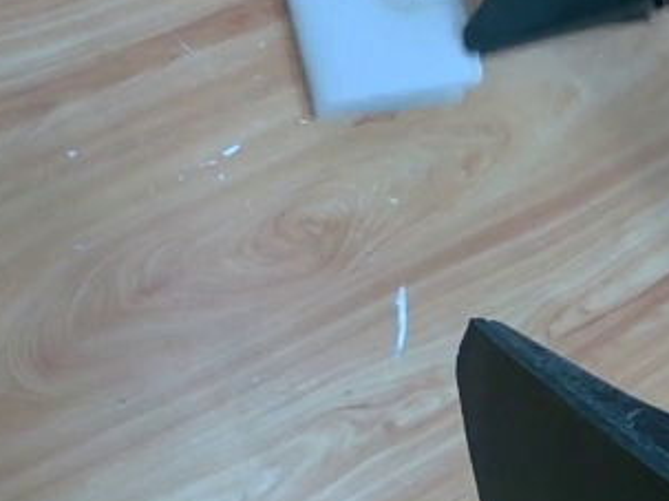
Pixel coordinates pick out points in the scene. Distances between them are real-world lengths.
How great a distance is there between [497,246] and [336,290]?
86 mm

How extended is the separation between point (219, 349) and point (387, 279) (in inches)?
3.35

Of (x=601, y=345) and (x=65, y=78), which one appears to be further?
(x=601, y=345)

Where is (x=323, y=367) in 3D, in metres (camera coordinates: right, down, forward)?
(-0.006, 0.050, 0.412)

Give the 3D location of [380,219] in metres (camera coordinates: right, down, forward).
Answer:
(0.019, -0.014, 0.438)

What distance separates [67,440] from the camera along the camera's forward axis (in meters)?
0.362

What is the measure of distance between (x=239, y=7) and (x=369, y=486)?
0.718 feet

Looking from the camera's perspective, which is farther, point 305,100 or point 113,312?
point 305,100

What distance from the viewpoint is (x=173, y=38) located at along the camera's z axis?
41.6 cm

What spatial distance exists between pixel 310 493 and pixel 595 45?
10.79 inches

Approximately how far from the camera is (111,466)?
0.367 metres

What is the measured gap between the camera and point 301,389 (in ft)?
1.332

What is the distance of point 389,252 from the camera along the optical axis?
0.437m

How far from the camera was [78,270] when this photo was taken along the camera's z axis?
0.377 meters

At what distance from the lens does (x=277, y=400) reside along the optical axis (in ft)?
1.315

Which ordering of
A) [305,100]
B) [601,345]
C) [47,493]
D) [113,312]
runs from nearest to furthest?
[47,493] < [113,312] < [305,100] < [601,345]

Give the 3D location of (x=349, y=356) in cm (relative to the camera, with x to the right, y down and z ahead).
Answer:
(0.5, 4.6, 41.8)

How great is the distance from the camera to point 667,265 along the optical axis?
49.8 centimetres

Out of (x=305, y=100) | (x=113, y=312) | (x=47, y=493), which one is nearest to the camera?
(x=47, y=493)

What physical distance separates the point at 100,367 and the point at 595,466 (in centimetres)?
29.4

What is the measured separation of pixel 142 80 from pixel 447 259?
16.0cm

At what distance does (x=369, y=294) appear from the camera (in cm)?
42.9
